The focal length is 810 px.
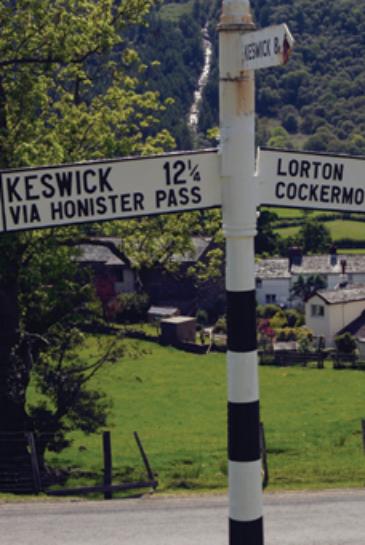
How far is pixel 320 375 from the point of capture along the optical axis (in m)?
50.4

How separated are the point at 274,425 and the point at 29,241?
17.2 meters

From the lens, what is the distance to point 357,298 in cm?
7191

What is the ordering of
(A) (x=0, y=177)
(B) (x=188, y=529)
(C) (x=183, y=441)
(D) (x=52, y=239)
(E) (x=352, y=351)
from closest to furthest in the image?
1. (A) (x=0, y=177)
2. (B) (x=188, y=529)
3. (D) (x=52, y=239)
4. (C) (x=183, y=441)
5. (E) (x=352, y=351)

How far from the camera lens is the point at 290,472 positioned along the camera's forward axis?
19.9 metres

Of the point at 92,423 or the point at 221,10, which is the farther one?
the point at 92,423

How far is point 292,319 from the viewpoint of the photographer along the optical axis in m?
74.9

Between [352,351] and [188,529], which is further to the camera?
[352,351]

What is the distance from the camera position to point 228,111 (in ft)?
16.2

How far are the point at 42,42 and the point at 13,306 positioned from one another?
21.8ft

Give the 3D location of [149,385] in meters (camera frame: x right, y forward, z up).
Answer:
(-1.87, 46.87, -6.49)

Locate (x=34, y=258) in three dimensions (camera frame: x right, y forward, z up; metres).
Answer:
(-3.54, 19.78, 0.32)

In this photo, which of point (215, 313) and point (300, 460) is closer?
point (300, 460)

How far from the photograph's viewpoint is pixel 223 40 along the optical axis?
490 centimetres

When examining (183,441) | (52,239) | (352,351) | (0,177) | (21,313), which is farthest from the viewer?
(352,351)

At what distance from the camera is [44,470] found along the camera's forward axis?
19.9 m

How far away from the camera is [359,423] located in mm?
32710

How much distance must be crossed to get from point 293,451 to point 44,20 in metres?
14.8

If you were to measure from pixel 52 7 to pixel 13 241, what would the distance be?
7.05m

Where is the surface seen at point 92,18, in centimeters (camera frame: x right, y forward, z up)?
(-240, 2200, 676)

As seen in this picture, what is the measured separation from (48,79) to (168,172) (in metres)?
17.6

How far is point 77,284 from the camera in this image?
22877 mm

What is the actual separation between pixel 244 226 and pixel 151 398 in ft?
125
